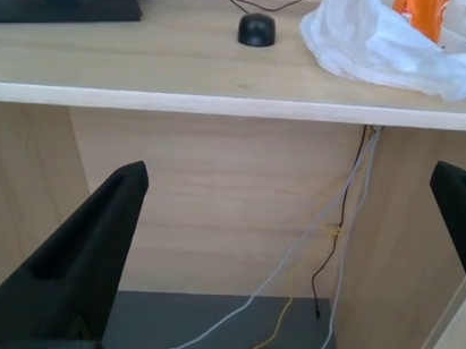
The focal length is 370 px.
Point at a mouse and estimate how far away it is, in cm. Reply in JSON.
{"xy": [256, 30], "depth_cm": 48.5}
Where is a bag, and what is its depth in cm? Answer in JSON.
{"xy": [370, 49], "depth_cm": 34.1}
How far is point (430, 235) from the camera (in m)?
0.64
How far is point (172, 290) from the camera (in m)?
1.29
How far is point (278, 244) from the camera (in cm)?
113.0
